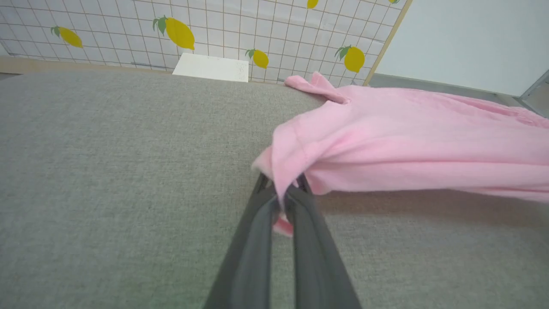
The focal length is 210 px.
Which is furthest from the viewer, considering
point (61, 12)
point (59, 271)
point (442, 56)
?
point (442, 56)

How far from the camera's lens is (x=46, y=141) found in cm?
15.3

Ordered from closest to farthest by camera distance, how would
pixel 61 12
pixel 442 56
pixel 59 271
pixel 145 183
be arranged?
pixel 59 271 < pixel 145 183 < pixel 61 12 < pixel 442 56

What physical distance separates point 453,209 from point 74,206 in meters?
0.267

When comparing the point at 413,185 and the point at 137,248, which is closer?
the point at 137,248

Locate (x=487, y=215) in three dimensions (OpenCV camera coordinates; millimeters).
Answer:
(175, 56, 164)

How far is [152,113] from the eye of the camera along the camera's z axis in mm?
188

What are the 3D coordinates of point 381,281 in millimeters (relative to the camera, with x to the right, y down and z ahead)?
(64, 79, 122)

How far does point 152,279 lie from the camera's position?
0.350 feet

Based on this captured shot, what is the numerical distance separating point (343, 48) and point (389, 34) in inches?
5.58

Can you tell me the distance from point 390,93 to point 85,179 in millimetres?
305

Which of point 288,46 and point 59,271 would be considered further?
point 288,46

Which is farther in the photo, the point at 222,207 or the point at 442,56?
the point at 442,56

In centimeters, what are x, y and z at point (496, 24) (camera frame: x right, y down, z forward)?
(89.9, -49.1, 79.0)

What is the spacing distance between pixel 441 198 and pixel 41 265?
26.7cm

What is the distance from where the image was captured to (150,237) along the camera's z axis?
120mm

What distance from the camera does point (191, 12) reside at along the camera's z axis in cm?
56.9

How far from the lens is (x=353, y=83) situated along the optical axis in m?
0.762

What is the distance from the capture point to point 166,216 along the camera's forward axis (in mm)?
129

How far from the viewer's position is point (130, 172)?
0.476ft

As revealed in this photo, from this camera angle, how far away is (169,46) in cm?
63.3

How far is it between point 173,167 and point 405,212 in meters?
0.173

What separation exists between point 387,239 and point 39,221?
0.214m
